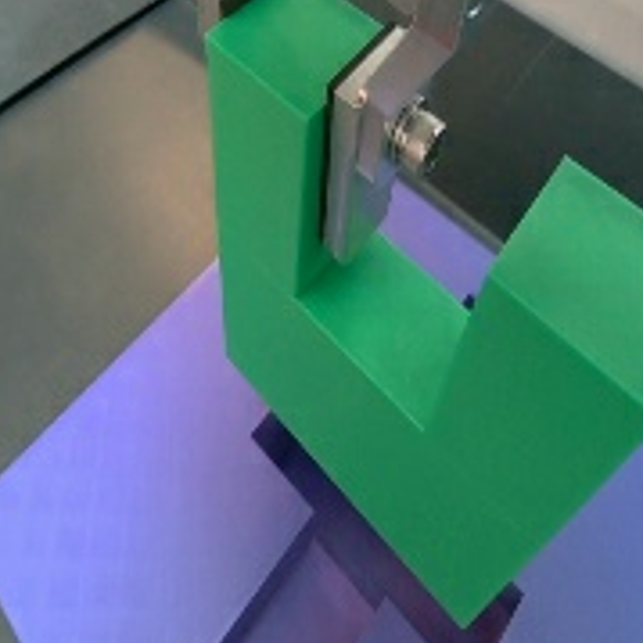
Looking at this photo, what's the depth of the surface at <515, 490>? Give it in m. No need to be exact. 0.12
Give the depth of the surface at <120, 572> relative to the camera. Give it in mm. 201
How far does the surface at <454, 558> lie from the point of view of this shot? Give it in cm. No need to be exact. 15
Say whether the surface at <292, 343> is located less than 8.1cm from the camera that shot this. Nope.
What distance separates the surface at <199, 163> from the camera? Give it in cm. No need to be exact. 37
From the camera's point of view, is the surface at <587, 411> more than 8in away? Nope.
